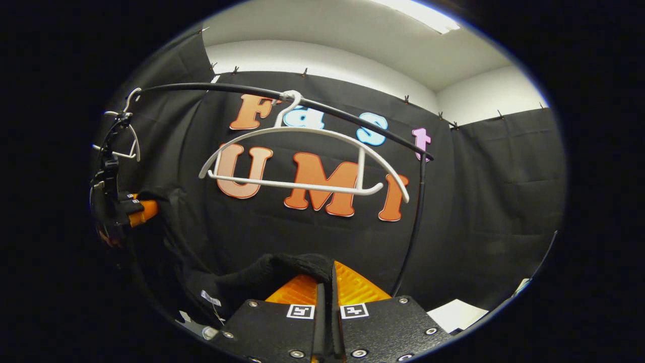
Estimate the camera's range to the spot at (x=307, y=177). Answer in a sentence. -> Along the camera's viewing axis, the spot at (x=307, y=177) is 89.1 centimetres out.
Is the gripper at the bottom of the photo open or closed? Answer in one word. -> Closed
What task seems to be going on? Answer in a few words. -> Handling clothing at a clothes rack
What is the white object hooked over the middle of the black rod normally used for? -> It is normally used for hanging up clothes.
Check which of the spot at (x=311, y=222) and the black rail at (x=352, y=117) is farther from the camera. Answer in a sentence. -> In terms of distance to the camera, between the spot at (x=311, y=222) and the black rail at (x=352, y=117) the larger belongs to the spot at (x=311, y=222).
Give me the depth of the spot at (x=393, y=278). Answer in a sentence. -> The distance between the camera and the spot at (x=393, y=278) comes out to 83.7 centimetres.
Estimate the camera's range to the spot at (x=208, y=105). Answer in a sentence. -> Relative to the camera, the spot at (x=208, y=105) sits at a depth of 70.3 centimetres.
